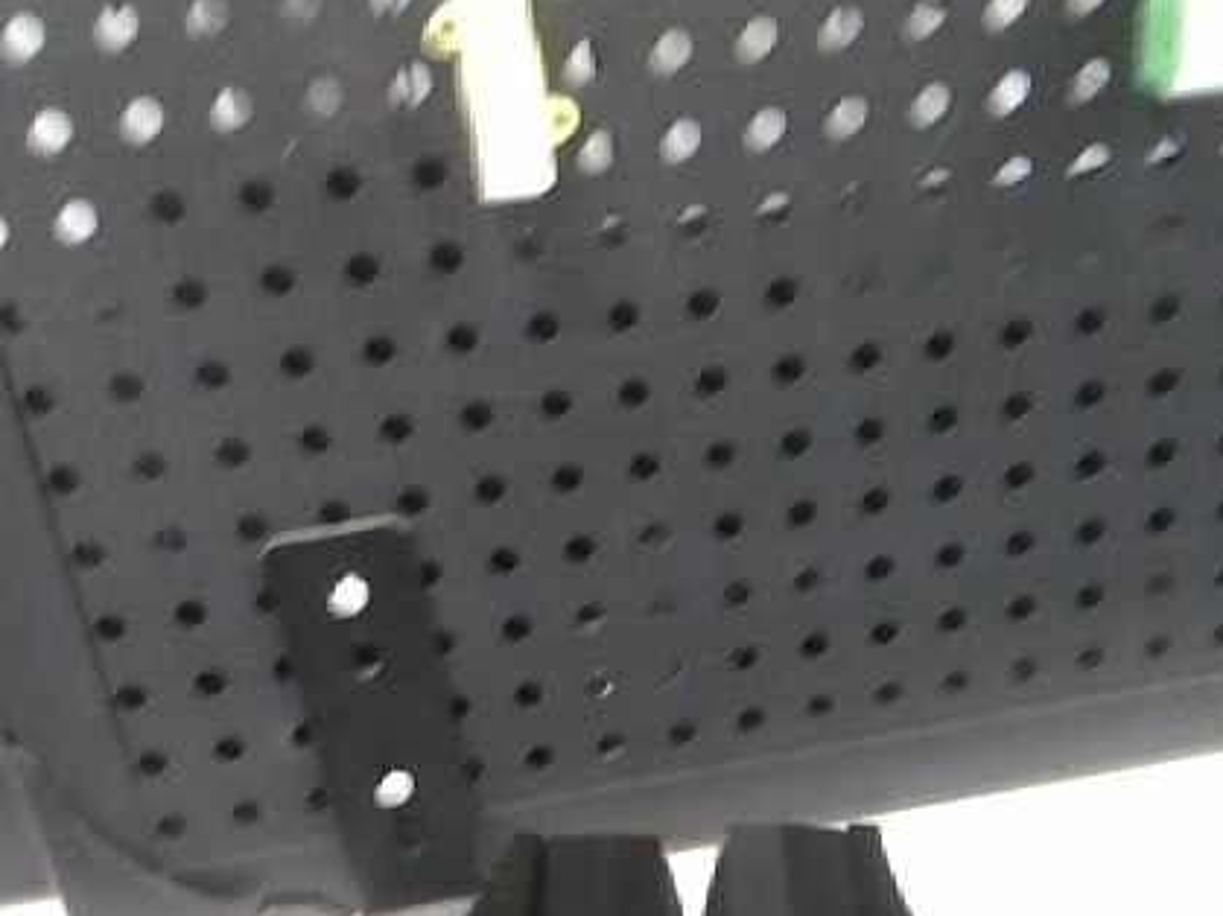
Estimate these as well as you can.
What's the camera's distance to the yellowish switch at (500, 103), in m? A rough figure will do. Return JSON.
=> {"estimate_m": 0.25}
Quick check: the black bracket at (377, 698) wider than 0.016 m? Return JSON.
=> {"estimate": true}
